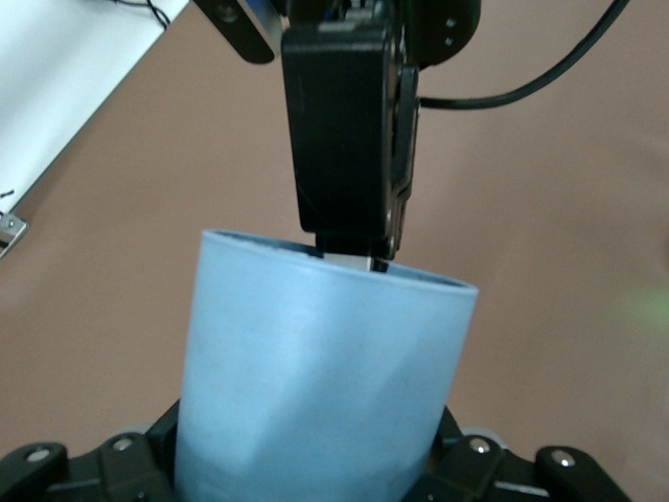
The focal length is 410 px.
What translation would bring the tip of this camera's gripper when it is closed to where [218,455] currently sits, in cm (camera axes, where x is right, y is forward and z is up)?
(-1.8, -6.9, 1.5)

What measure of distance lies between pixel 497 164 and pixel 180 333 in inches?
21.95

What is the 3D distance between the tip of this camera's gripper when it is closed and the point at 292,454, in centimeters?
7.5

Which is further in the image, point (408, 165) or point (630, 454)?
point (630, 454)

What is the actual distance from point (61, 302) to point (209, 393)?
61.4cm

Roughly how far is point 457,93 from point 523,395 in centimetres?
49.3

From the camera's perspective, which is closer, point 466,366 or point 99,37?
point 466,366

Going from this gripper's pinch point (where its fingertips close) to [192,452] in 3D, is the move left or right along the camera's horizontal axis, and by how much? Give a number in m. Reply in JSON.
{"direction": "left", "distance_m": 0.026}

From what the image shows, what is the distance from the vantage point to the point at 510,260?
0.62m

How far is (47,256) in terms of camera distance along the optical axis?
59.8 cm

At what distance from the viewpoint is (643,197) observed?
2.159 ft

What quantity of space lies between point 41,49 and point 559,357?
3.122ft

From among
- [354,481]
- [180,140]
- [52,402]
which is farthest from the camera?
[180,140]

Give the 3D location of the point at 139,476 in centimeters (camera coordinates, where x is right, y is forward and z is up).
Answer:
(-4.4, 9.0, -4.9)

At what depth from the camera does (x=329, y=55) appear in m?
0.10

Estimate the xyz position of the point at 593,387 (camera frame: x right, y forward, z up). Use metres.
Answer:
(0.372, 0.585, -0.192)

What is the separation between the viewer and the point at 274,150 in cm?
65.3

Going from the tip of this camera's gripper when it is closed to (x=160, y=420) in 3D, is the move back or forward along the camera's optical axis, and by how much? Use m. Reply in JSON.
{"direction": "back", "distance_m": 0.043}

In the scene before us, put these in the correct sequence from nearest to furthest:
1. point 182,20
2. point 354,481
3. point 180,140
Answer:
1. point 354,481
2. point 180,140
3. point 182,20

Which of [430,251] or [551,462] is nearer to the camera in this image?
[551,462]

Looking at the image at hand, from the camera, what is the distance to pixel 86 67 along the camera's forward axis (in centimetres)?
66.6

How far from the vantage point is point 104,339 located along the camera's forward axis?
0.57 m

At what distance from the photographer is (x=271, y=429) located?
90 mm

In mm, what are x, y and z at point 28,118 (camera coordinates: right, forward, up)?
(-490, 636, 217)

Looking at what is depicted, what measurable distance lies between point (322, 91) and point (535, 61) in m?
0.76

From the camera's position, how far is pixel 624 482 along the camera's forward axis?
0.56 m

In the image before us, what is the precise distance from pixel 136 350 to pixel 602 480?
596 mm
